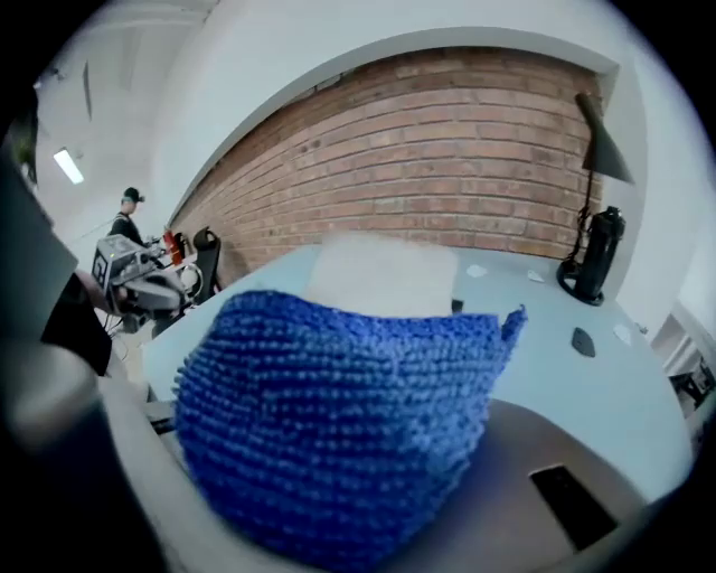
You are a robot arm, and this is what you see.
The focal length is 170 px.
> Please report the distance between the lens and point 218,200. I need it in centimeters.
In this image, the depth of point 218,200 is roughly 107.6 centimeters.
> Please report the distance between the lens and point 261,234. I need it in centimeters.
In this image, the depth of point 261,234 is roughly 99.9 centimeters.
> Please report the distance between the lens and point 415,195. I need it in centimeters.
In this image, the depth of point 415,195 is roughly 52.4 centimeters.
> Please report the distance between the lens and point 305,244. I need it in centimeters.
In this image, the depth of point 305,244 is roughly 85.3 centimeters.
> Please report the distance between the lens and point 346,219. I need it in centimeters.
In this image, the depth of point 346,219 is roughly 68.9 centimeters.
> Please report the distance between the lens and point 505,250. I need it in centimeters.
In this image, the depth of point 505,250 is roughly 46.5 centimeters.
